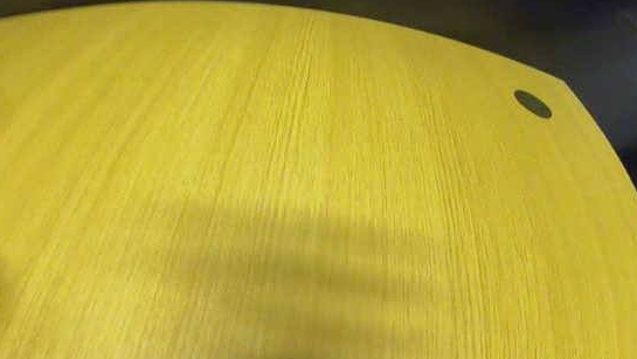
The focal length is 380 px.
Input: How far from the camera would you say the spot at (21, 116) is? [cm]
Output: I'd say 26 centimetres.
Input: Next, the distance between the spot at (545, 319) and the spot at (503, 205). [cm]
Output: My estimate is 11 centimetres.
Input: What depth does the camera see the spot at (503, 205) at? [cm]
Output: 28 centimetres or so.
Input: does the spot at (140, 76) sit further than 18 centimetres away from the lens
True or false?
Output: true
